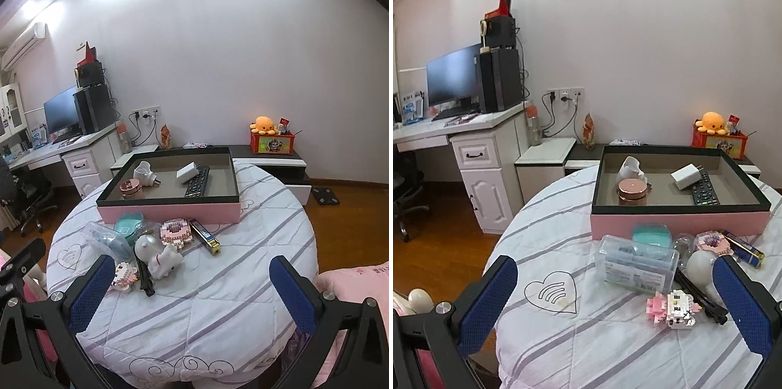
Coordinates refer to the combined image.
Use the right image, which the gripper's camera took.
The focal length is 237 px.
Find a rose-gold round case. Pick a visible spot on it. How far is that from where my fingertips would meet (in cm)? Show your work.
Where the fingertips would meet: at (612, 250), depth ≈ 13.1 cm
Rose-gold round case: at (631, 190), depth ≈ 35.6 cm
Forward = object depth − fingertip depth = 35.6 − 13.1 = 22.5 cm
Right of the fingertips ≈ 2.9 cm
Down from the fingertips ≈ -3.3 cm
Total distance = √(forward² + right² + down²) = √(22.5² + 2.9² + (-3.3)²) = 22.9 cm
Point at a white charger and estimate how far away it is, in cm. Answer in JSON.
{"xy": [686, 175], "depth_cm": 44.1}
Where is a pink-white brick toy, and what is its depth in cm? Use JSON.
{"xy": [674, 308], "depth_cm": 21.4}
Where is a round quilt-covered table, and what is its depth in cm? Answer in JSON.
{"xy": [618, 350], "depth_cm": 19.4}
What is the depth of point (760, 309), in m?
0.064
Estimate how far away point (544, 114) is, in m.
1.508
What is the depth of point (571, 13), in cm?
117.2
